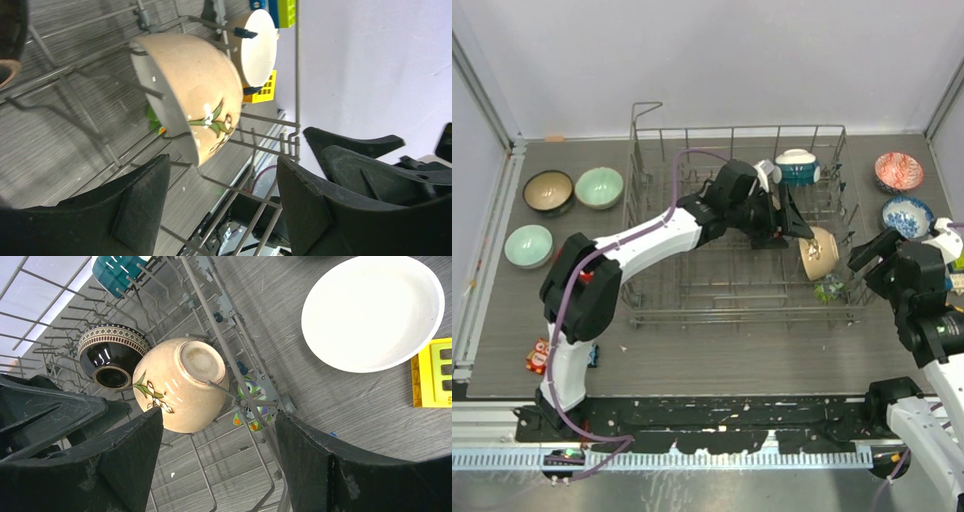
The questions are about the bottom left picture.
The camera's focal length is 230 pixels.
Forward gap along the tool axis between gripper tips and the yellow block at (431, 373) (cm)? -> 6.2 cm.
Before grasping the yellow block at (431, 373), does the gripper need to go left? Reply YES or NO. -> NO.
